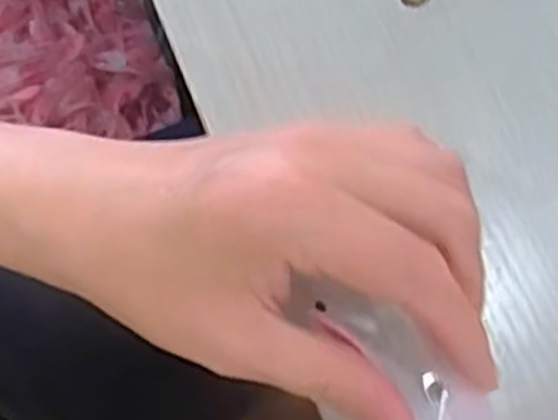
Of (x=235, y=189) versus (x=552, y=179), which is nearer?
(x=235, y=189)

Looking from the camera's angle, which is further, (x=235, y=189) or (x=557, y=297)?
(x=557, y=297)

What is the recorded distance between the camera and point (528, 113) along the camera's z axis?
30.6 cm

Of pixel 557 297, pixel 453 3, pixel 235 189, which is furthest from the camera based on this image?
pixel 453 3

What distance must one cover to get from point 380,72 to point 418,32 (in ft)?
0.08

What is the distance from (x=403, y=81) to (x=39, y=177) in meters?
0.14

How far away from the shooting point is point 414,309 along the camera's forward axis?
0.722ft

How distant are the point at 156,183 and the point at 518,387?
0.14m

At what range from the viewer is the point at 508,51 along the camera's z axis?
0.31 meters

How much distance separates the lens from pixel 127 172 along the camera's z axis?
253 mm

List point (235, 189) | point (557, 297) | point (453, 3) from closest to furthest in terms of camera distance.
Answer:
point (235, 189), point (557, 297), point (453, 3)

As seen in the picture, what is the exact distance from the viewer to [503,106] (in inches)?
12.07

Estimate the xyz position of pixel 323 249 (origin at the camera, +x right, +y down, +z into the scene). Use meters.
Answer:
(0.011, 0.010, 0.215)

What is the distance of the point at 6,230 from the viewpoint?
0.847 feet

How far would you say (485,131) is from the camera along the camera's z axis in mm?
304

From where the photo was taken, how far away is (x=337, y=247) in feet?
0.70

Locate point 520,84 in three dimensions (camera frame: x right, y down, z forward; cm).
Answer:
(9.1, -4.8, 30.9)

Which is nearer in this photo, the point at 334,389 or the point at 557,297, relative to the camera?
the point at 334,389

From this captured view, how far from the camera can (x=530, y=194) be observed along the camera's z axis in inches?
11.68

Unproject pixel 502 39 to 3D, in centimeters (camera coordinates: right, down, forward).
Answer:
(8.6, -6.6, 31.5)

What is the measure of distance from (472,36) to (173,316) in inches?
6.35

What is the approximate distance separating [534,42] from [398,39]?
53 millimetres

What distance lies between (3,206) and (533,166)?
0.18 meters
